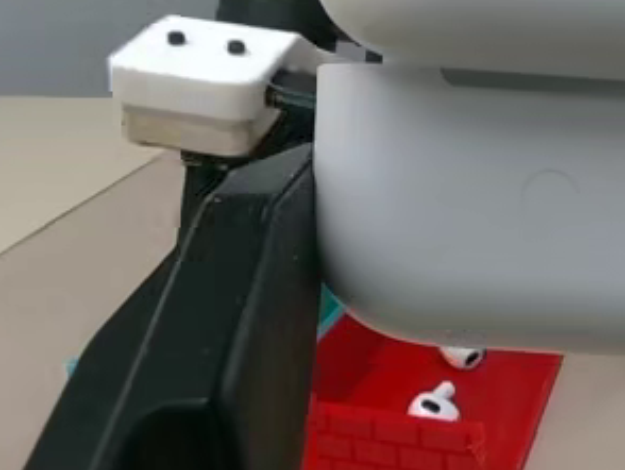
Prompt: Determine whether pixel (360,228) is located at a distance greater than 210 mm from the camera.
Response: No

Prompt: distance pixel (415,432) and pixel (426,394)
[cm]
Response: 4.0 cm

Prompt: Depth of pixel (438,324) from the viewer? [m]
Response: 0.089 m

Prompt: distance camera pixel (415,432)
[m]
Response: 0.240 m

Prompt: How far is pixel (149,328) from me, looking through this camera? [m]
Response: 0.069 m

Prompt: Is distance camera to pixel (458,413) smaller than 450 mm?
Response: Yes

